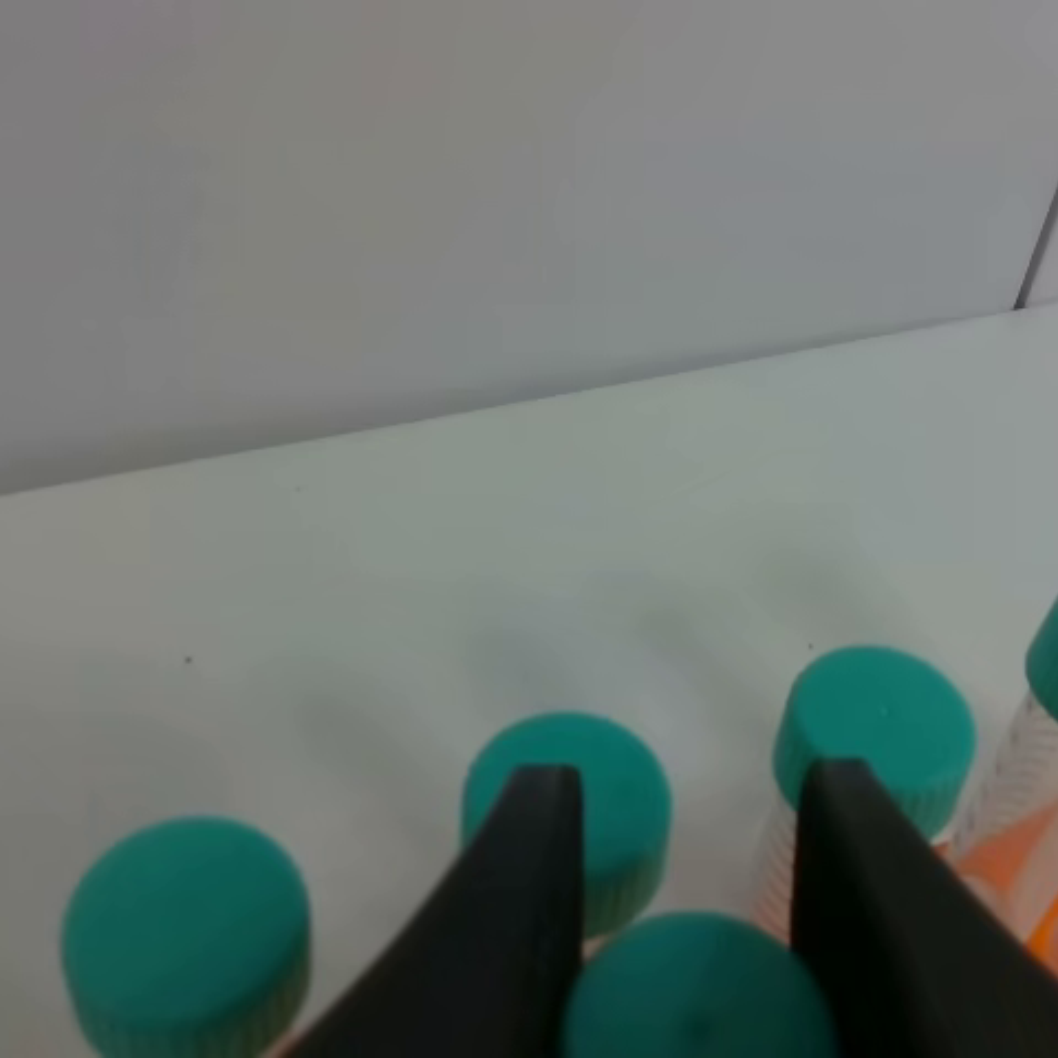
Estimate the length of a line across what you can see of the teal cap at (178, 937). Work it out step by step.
Real span ≈ 2.1 cm
Edges: (62, 937), (309, 937)
Span in pixels = 309 - 62 = 247 px
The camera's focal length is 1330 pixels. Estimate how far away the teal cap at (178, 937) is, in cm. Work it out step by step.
Distance = focal length · real span / span in pixels = 1330 · 2.1 / 247 = 11.3 cm
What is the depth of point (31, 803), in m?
0.286
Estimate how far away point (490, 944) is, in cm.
9.0
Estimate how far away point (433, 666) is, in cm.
33.1
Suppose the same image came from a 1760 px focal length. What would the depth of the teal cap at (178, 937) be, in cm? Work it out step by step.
Distance = focal length · real span / span in pixels = 1760 · 2.1 / 247 = 15.0 cm
